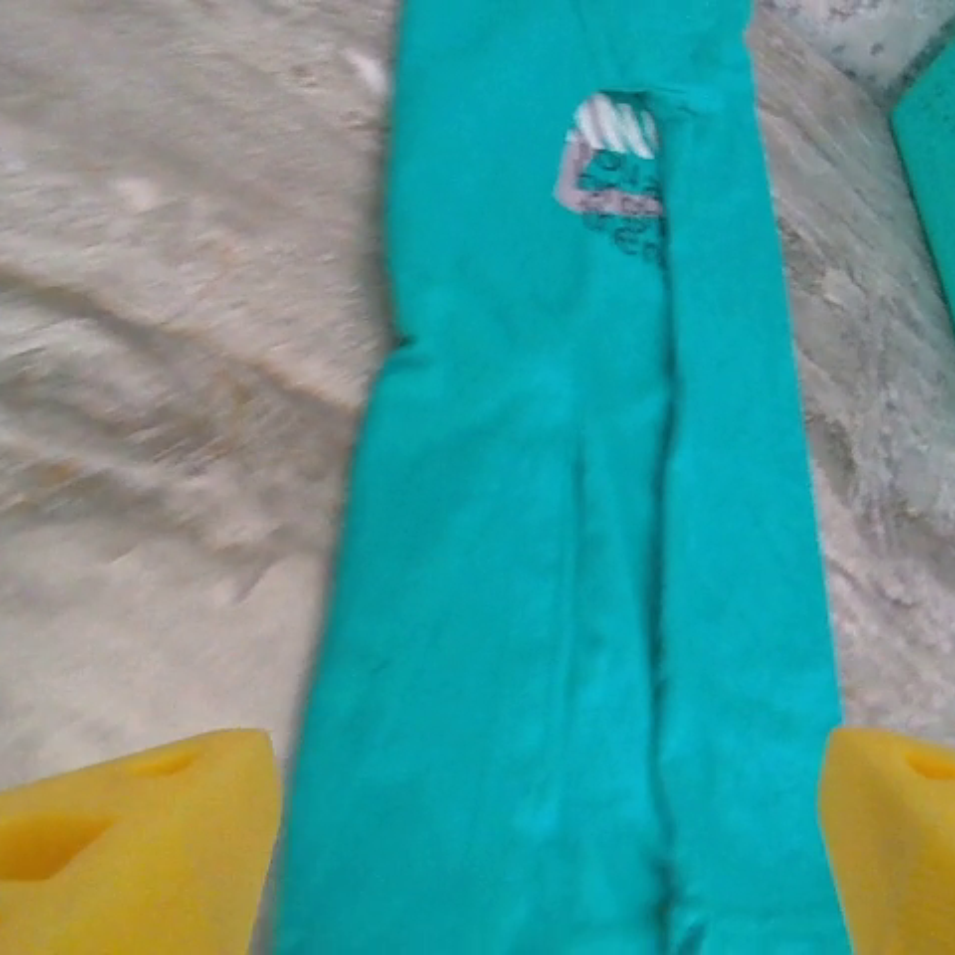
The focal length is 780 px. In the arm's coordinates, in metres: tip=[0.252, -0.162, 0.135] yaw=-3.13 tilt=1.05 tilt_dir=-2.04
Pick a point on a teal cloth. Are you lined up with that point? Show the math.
Teal cloth: pixel (573, 711)
Where the gripper would land if lowered straight down: (223, 803)
Offset right in the picture ~ 0.103 m
Offset up in the picture ~ 0.031 m
Picture right, in the arm's axes = (cos(yaw), sin(yaw)) = (cos(-3.13), sin(-3.13)) = (-1.000, -0.012)
Picture up, in the arm's axes = (-sin(yaw), cos(yaw)) = (0.012, -1.000)
Move = offset right * picture right + offset up * picture up = 0.103 * (-1.000, -0.012) + 0.031 * (0.012, -1.000) = (-0.103, -0.032) m
Target = tip + move = (0.252, -0.162) + (-0.103, -0.032) = (0.149, -0.194) m
Length of the move = sqrt((-0.103)**2 + (-0.032)**2) = 0.108 m
Lined up (within 0.02 m)? 0.108 >= 0.02, so no
